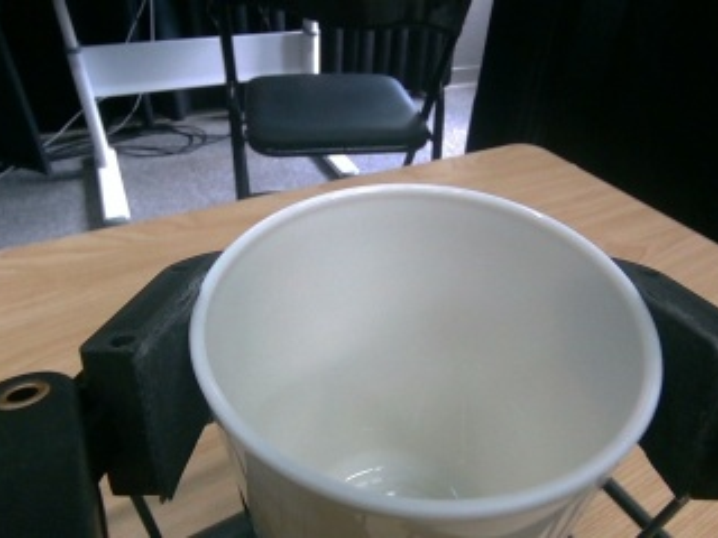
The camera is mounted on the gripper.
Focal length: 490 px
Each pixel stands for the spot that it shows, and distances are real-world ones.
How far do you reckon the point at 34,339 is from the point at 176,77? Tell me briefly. Straight line: 152.7cm.
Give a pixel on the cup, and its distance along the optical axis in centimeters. 425,337, 11.5cm
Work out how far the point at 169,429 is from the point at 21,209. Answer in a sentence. My estimate is 169.3cm.
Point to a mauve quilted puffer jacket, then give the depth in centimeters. I can't see the mauve quilted puffer jacket here.
